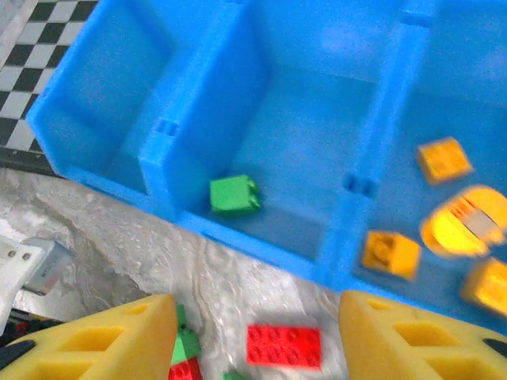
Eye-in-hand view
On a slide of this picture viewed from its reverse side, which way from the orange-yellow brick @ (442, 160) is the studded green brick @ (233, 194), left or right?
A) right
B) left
A
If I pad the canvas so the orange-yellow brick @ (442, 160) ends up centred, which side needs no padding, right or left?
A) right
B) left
B
